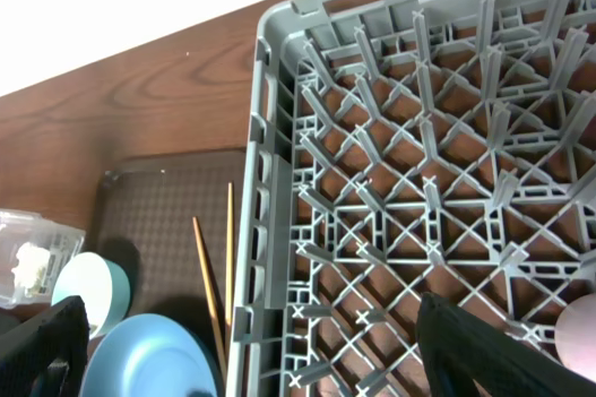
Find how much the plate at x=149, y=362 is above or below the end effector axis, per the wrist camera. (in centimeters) 31.3 centimeters down.
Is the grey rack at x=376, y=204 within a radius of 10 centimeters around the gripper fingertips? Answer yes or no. no
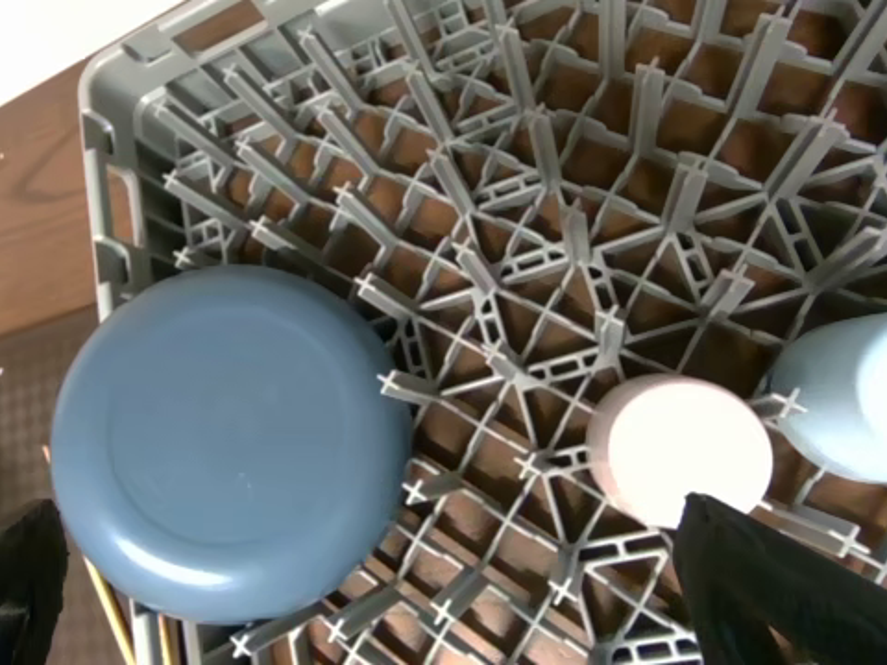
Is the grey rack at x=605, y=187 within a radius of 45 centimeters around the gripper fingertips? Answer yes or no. yes
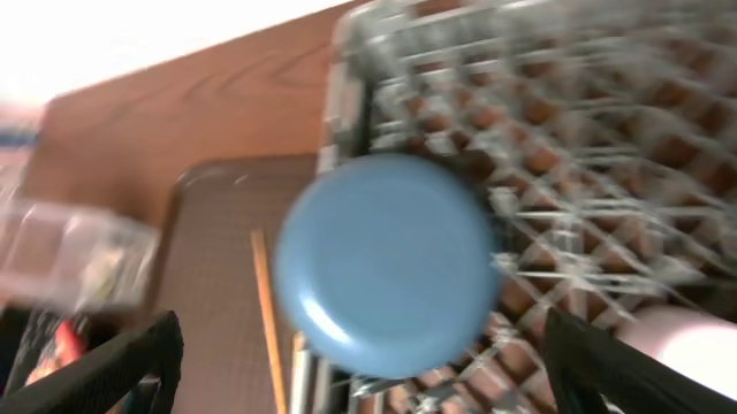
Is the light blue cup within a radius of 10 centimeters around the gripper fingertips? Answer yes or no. no
